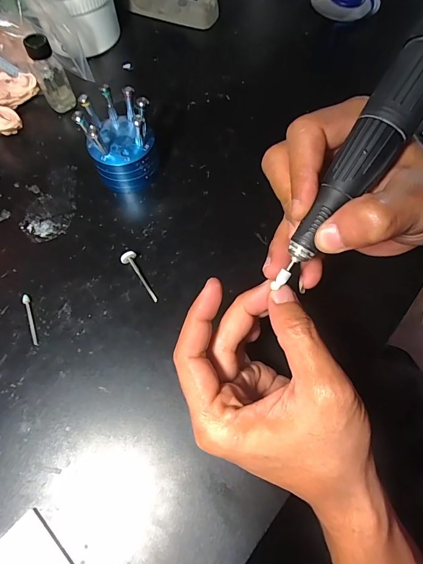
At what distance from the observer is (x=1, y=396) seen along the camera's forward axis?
24.4cm

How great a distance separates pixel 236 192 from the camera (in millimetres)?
318

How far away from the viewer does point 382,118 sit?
16.0 cm

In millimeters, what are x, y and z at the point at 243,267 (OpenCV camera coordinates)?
(27, -13, 287)

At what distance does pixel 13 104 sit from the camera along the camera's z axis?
14.15 inches

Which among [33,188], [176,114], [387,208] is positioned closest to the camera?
[387,208]

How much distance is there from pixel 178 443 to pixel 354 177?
197mm

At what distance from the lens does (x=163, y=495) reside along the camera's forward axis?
0.22m

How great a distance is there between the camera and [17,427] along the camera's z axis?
236 mm

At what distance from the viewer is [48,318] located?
26.9 centimetres

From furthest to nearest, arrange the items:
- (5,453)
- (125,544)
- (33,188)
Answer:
(33,188) → (5,453) → (125,544)

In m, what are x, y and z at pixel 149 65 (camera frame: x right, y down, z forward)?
(-0.072, -0.251, 0.392)

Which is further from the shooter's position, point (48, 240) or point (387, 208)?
point (48, 240)

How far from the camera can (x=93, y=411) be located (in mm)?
239

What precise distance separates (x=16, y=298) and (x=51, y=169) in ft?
0.45

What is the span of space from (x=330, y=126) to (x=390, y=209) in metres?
0.06

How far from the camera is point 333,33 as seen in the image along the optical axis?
0.42 meters

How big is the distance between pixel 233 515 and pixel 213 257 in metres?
0.19

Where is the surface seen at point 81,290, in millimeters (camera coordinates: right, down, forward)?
(-107, 7, 278)

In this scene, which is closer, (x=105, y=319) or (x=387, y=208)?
(x=387, y=208)

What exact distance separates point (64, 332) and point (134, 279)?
0.07 metres

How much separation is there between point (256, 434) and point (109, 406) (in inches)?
4.67
